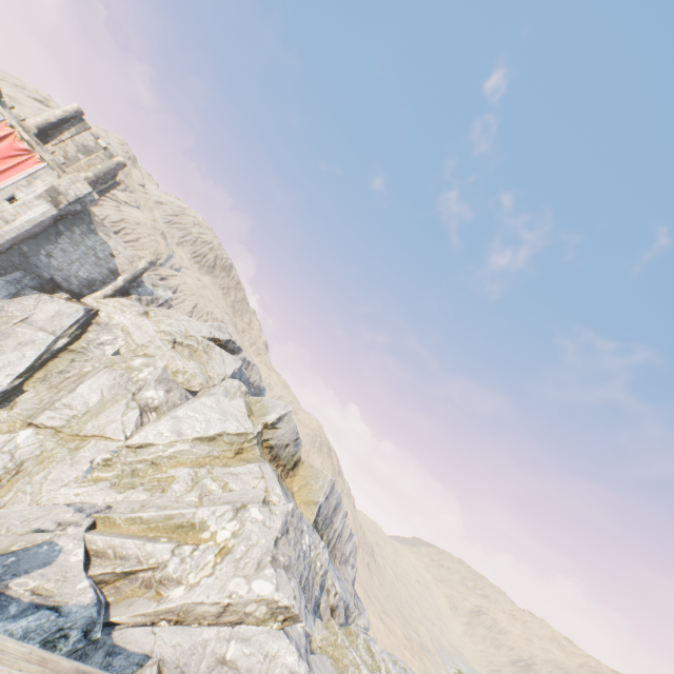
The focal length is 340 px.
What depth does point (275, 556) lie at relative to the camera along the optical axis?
1377 cm

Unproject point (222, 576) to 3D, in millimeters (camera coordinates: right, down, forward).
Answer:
(-4048, 8487, 11938)

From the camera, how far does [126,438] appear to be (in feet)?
63.8

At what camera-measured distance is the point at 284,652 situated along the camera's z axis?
1027 centimetres

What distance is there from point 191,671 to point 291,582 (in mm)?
4305

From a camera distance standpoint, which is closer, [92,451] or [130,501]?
[130,501]

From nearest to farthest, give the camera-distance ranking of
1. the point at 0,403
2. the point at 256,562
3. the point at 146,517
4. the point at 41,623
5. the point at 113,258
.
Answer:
the point at 41,623
the point at 256,562
the point at 146,517
the point at 0,403
the point at 113,258

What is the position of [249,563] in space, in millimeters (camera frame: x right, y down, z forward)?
(-3321, 8571, 12727)

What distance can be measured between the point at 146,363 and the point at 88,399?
461 cm

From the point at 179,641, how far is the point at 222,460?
38.3 ft

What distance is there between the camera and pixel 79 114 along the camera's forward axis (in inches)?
1160

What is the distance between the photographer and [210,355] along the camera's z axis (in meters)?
31.6

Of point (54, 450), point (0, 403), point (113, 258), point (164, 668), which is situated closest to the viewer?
point (164, 668)

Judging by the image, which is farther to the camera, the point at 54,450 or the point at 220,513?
the point at 54,450

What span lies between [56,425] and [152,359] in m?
7.32

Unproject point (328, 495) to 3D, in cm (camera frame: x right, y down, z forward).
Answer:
(-67, 1184, 2517)

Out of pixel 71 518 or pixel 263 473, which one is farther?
pixel 263 473

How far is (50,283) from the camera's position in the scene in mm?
27359

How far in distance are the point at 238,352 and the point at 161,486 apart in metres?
21.7

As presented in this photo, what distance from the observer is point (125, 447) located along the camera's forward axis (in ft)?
62.4

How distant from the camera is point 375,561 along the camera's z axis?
74688 millimetres

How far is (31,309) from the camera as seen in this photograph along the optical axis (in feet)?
82.4

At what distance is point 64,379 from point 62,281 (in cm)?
929
